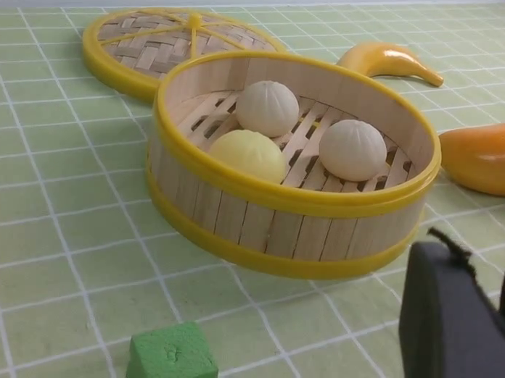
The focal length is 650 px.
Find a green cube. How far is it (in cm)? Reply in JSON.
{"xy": [172, 355], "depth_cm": 31.9}
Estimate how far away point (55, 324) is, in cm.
36.4
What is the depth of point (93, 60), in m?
0.630
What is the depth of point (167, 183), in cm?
45.5
